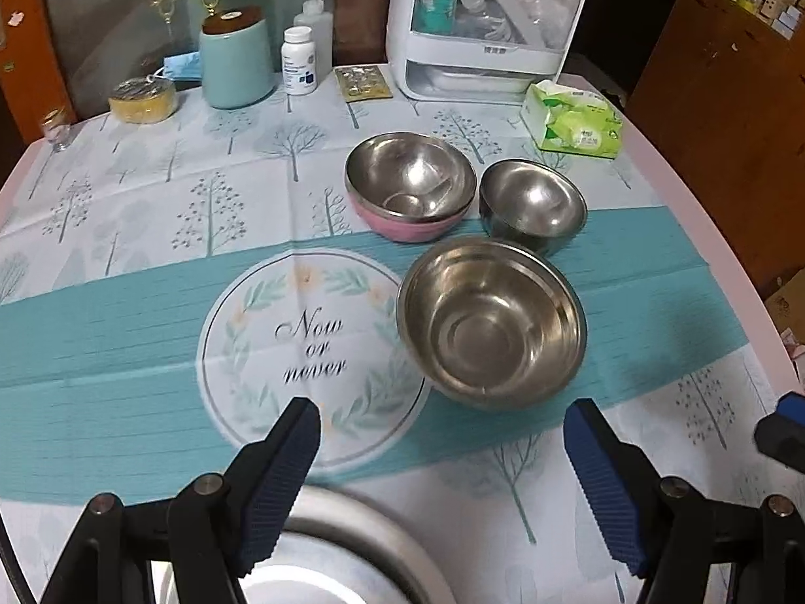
If crop_x is updated from the teal canister's center x to the green tissue pack's center x, does the crop move toward the right or left?
right
If the photo were rotated 180 degrees, which side of the teal canister would the green tissue pack be on, right or left?
left
